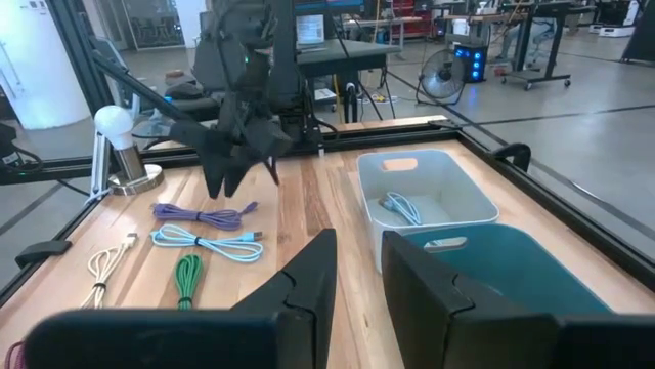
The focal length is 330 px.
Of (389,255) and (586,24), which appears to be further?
(586,24)

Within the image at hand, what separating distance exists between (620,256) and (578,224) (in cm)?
6.5

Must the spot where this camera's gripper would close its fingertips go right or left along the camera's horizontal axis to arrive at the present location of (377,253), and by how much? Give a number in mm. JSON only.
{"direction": "right", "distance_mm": 45}

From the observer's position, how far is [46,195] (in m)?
2.396

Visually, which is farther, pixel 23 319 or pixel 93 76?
pixel 93 76

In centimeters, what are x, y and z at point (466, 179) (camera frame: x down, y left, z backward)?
(-0.8, -18.4, -44.6)

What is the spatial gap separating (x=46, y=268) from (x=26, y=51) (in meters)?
3.955

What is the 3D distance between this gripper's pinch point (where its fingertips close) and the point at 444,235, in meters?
0.254

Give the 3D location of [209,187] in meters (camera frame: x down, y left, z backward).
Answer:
(0.002, 0.178, -0.492)

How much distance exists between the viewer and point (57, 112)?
3.421 m

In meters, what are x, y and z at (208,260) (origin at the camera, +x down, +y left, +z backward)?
(0.099, 0.159, -0.436)

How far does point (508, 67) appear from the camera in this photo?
4163mm

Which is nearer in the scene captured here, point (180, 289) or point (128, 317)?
point (128, 317)

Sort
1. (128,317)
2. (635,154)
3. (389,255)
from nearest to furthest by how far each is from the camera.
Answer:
(128,317)
(389,255)
(635,154)

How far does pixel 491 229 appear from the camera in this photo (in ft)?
1.112

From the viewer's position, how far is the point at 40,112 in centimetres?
338.1

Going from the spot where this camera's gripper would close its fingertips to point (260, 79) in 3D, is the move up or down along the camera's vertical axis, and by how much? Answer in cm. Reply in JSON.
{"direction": "up", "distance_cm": 16.6}

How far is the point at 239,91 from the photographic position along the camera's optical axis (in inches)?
17.22

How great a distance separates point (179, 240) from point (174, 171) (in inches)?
10.38

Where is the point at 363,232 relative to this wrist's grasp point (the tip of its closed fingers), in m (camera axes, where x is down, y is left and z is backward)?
(0.047, -0.038, -0.364)

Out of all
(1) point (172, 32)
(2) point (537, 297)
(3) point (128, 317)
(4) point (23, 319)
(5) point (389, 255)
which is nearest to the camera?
(3) point (128, 317)

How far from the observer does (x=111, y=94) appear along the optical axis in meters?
0.617

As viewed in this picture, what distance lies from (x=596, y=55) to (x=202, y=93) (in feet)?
18.306

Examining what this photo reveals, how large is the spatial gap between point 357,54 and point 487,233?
86.5cm

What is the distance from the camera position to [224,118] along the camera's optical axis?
459 mm

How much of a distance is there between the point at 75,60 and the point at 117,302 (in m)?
0.445

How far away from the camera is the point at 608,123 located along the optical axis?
113.20 inches
